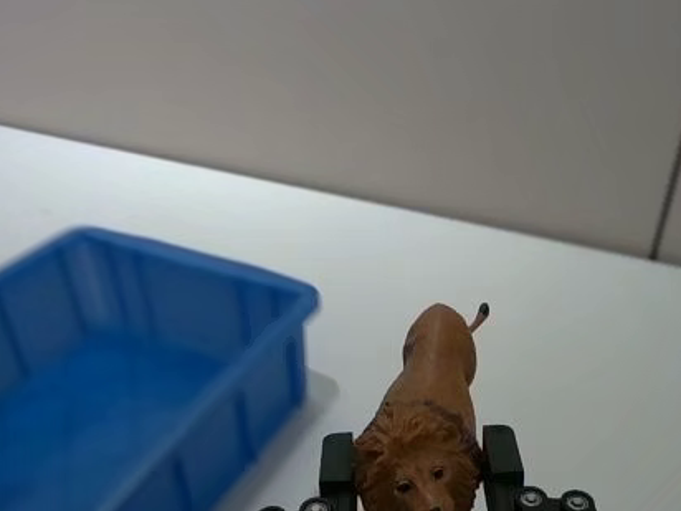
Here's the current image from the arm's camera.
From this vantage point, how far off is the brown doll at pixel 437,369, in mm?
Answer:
168 mm or so.
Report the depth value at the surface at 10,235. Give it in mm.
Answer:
Roughly 567 mm from the viewpoint.
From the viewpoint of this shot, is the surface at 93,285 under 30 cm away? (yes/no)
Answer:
No
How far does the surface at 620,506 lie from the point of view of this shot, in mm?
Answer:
Around 314 mm.
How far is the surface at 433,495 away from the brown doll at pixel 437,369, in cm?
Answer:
Best guess: 3.5 cm.
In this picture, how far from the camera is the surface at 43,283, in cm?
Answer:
I'd say 40.2 cm.
